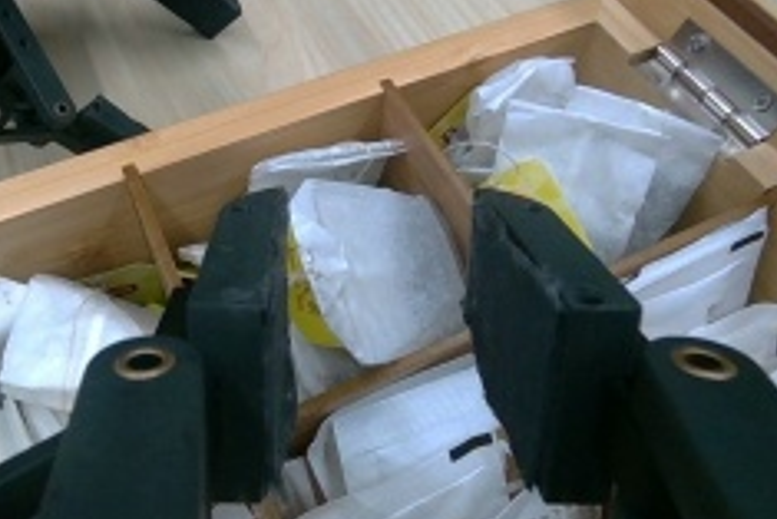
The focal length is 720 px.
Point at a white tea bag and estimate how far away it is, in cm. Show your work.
Position in the image: (378, 259)
Opposite edges: (349, 185), (414, 348)
Span in pixels = √((414 − 349)² + (348 − 185)²) = 175 px
Physical span ≈ 3.7 cm
Distance = focal length × physical span ÷ span in pixels = 720 × 3.7 ÷ 175 = 15.2 cm
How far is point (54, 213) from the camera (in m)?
0.169
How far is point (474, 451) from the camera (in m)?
0.147
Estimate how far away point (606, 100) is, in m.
0.185
